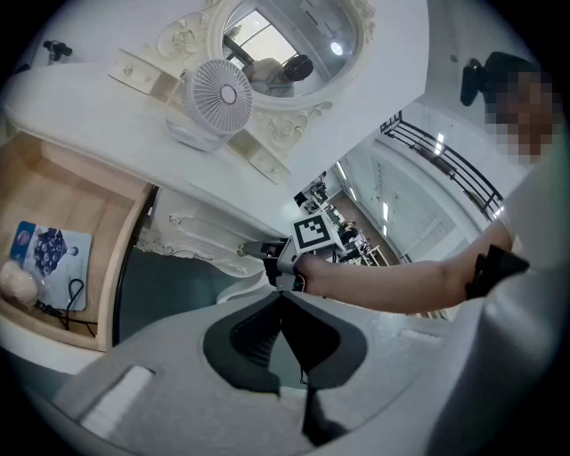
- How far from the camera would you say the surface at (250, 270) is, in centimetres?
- around 42.2 centimetres
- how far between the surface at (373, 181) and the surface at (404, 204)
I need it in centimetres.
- around 103.8 centimetres
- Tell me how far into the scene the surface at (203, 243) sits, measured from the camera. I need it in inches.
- around 11.3 inches
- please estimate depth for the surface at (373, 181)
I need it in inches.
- around 126.8 inches
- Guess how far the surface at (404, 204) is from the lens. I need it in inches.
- around 105.5 inches
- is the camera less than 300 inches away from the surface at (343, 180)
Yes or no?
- yes
